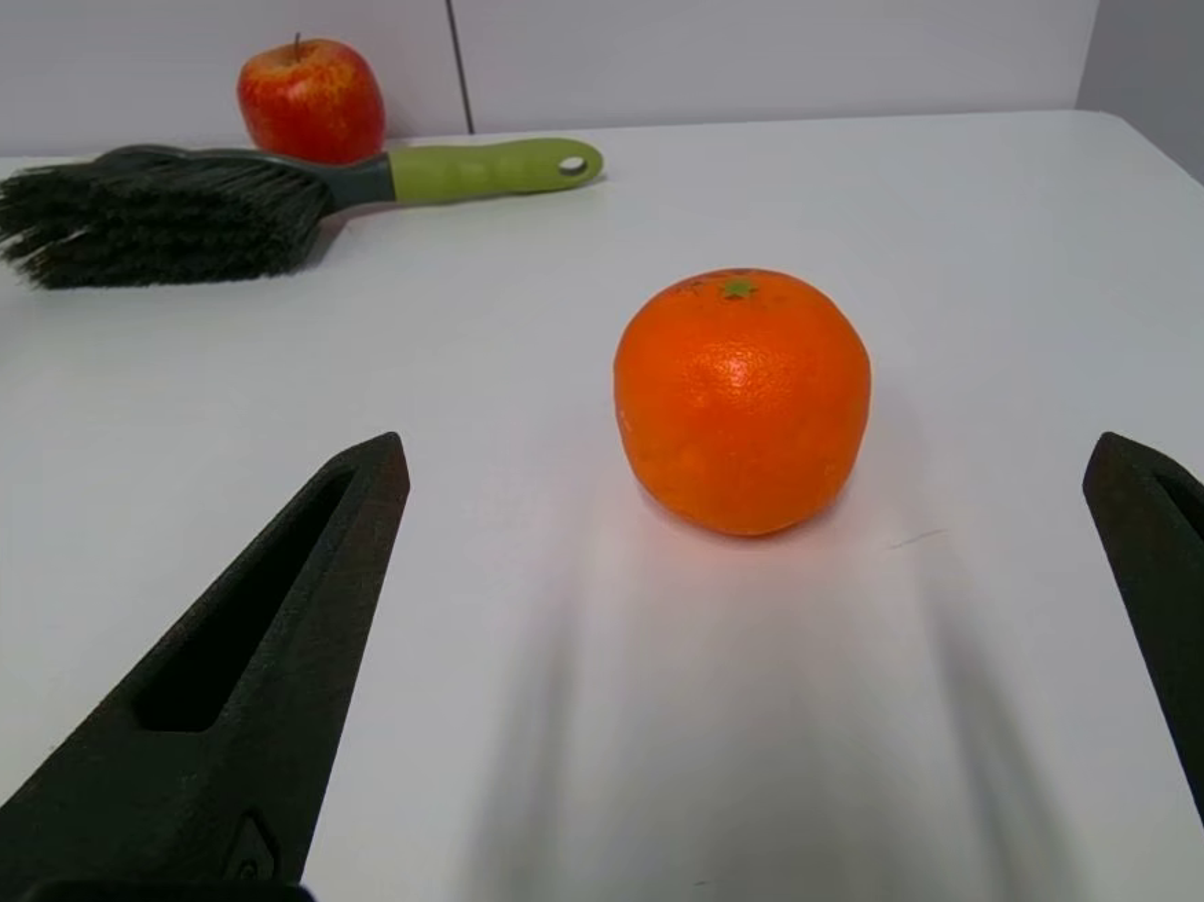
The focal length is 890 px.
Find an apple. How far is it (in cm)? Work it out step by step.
Position in the image: (307, 87)
Edges: (238, 96), (383, 104)
Span in pixels = √((383 - 238)² + (104 - 96)²) = 145 px
Physical span ≈ 7.7 cm
Depth = focal length × physical span / span in pixels = 890 × 7.7 / 145 = 47.3 cm
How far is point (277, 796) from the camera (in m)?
0.09
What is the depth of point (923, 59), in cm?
55.4
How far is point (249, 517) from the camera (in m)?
0.27
